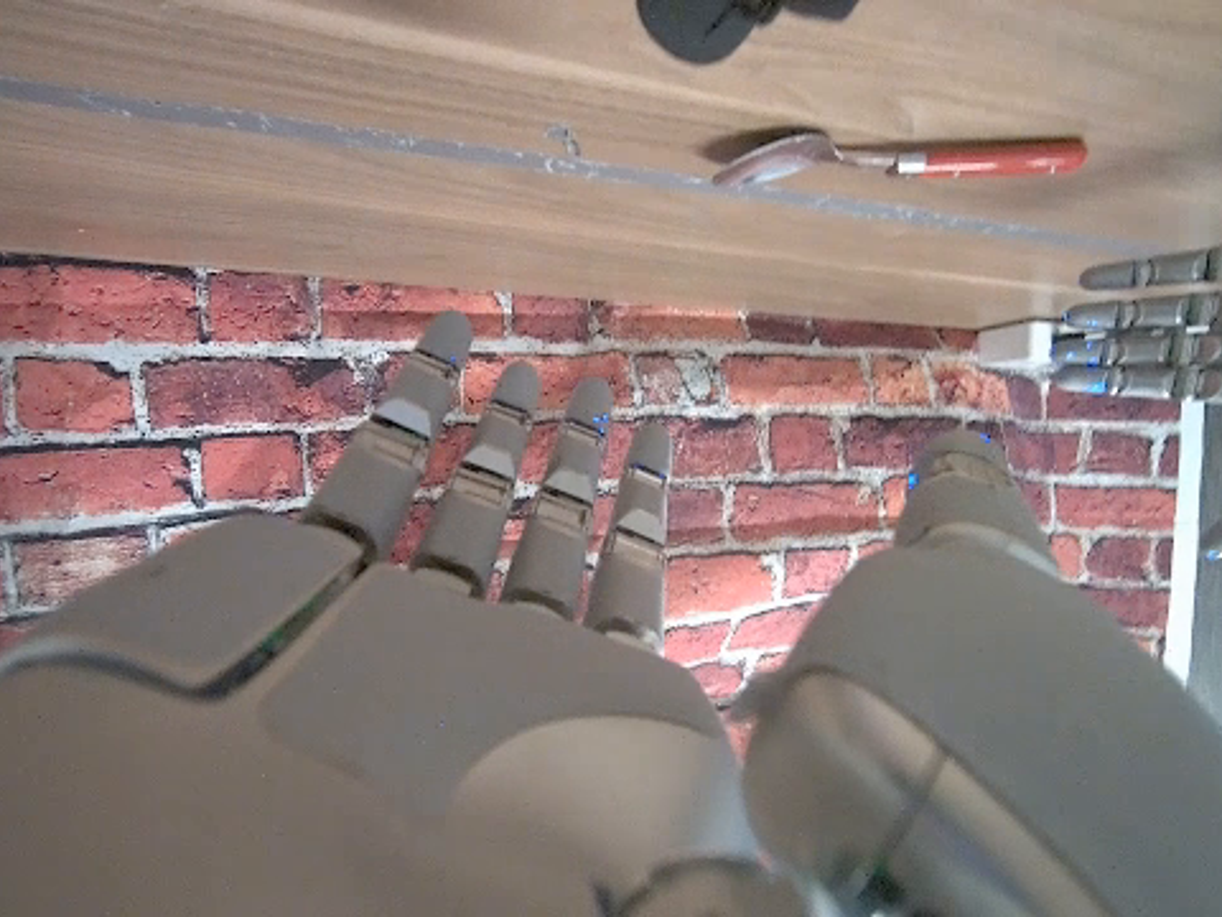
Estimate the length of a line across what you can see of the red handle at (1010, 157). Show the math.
True span ~ 9.5 cm
Endpoints: (899, 161), (1085, 155)
Span in the image = sqrt((1085 - 899)**2 + (161 - 155)**2) = 186 px
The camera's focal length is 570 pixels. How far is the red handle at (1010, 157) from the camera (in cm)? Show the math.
Depth = focal length * true span / span in the image = 570 * 9.5 / 186 = 29.1 cm
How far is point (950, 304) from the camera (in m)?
0.623
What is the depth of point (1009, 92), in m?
0.256
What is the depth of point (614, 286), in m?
0.549
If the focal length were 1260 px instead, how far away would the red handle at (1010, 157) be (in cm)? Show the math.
Depth = focal length * true span / span in the image = 1260 * 9.5 / 186 = 64.4 cm
